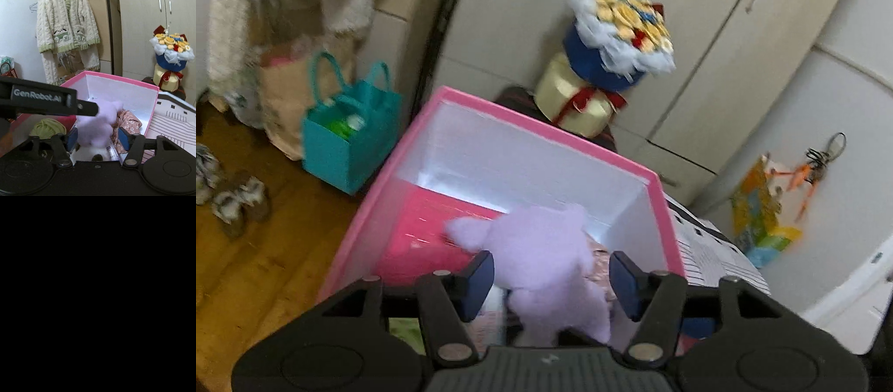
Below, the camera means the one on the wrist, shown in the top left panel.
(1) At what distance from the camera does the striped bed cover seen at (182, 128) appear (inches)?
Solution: ~9.6 inches
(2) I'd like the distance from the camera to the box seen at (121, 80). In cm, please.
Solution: ~25.7 centimeters
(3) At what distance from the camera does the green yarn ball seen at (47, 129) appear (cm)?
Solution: ~18.6 centimeters
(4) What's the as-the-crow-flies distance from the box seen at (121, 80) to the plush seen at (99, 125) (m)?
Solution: ~0.130 meters
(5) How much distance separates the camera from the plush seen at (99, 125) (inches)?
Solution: ~6.9 inches
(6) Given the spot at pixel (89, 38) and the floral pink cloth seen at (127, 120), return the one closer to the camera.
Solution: The floral pink cloth seen at (127, 120)
